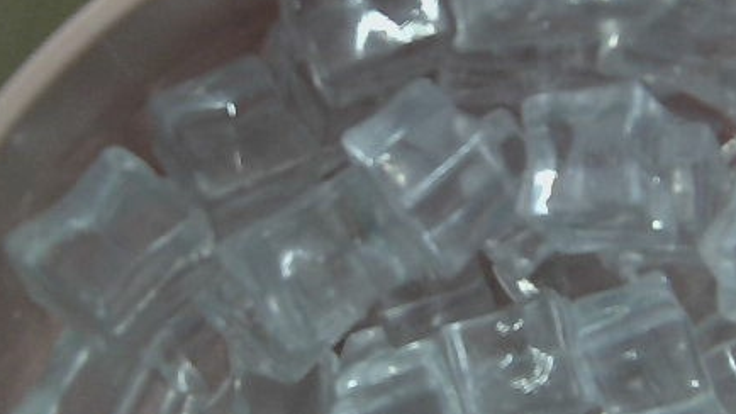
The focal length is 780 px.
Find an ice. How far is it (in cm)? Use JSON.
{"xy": [94, 260], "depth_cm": 12.2}
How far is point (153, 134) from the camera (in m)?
0.124
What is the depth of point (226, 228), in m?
0.132
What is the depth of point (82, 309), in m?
0.125
